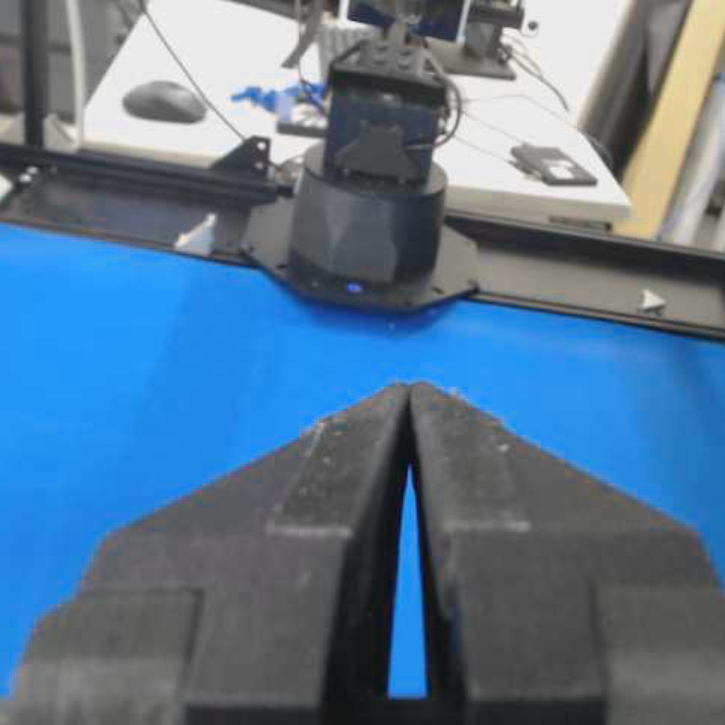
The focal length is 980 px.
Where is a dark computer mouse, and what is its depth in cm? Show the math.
Location: (165, 101)
Opposite edges: (123, 96), (204, 105)
Apparent span = √((204 − 123)² + (105 − 96)²) = 81 px
Physical span ≈ 9.2 cm
Depth = focal length × physical span ÷ apparent span = 980 × 9.2 ÷ 81 = 111.3 cm
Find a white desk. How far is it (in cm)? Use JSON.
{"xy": [240, 68], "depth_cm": 130.2}
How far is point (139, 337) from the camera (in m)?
0.684
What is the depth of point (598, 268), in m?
0.911
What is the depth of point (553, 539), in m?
0.088
